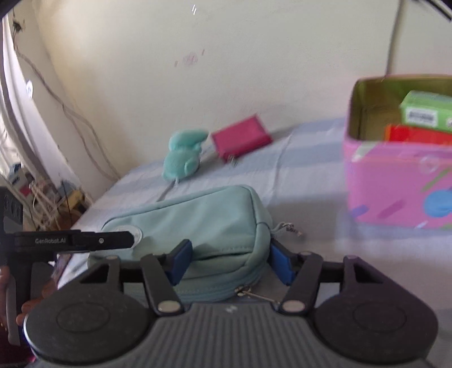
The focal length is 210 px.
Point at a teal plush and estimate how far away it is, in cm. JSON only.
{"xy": [184, 158], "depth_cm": 34.7}
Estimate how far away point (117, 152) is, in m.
0.674
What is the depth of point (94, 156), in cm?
70.5
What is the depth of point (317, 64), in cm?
31.1
